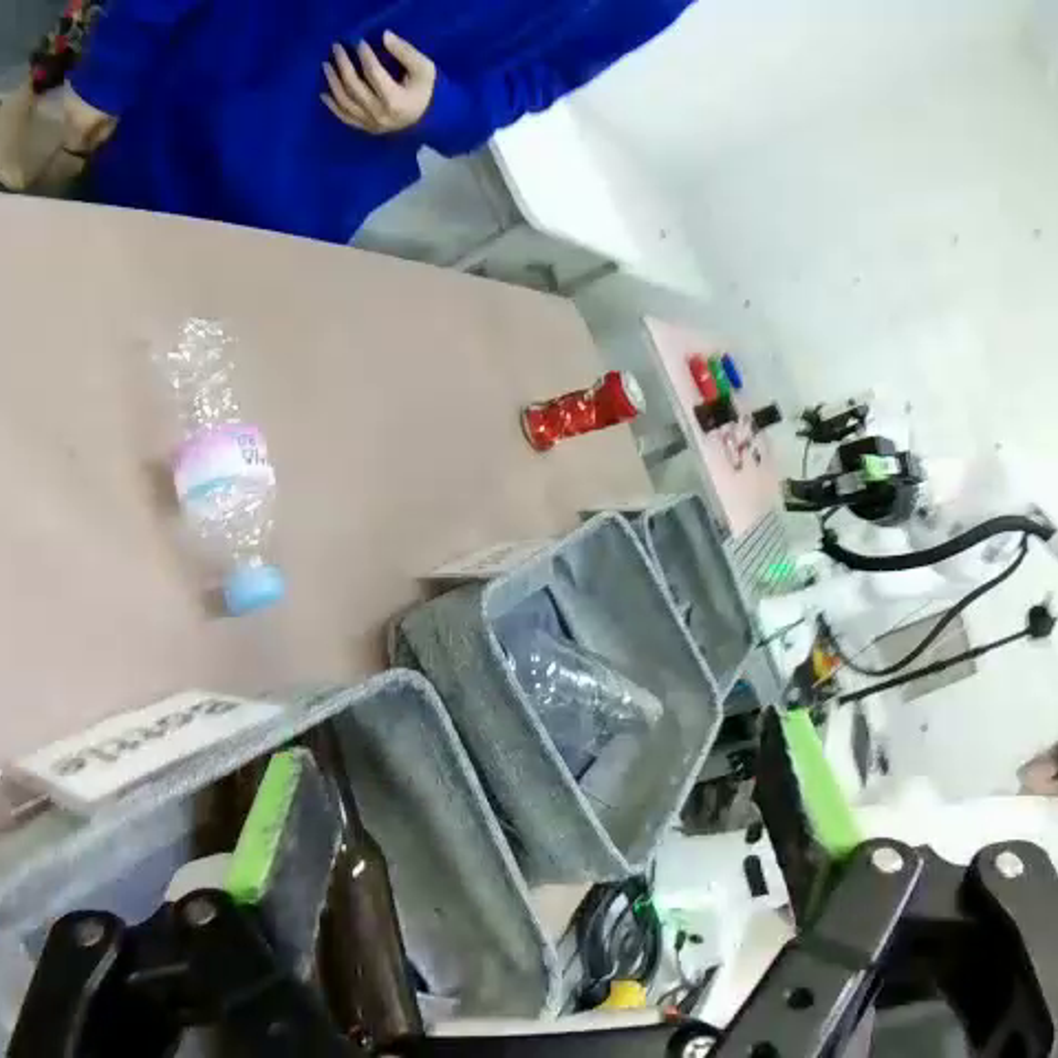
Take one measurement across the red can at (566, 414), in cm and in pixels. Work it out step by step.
Real size ≈ 12.8 cm
Opposite edges: (526, 429), (640, 388)
Apparent size = √((640 - 526)² + (429 - 388)²) = 121 px
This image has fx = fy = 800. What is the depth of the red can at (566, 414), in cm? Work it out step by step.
Depth = focal length × real size / apparent size = 800 × 12.8 / 121 = 84.6 cm
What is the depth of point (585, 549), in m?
0.741
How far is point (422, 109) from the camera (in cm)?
72.5
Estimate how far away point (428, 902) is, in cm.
44.9
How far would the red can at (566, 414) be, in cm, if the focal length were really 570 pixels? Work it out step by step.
Depth = focal length × real size / apparent size = 570 × 12.8 / 121 = 60.3 cm
